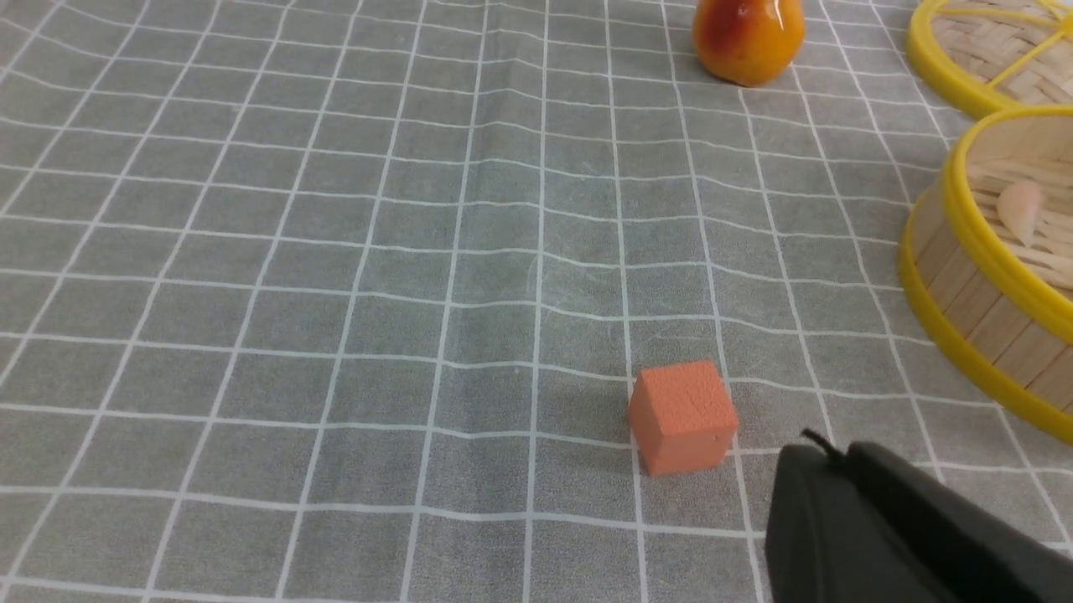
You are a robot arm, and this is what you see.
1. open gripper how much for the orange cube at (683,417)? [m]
Approx. 0.048 m.
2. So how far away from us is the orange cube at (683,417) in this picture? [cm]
Approx. 32.3 cm.
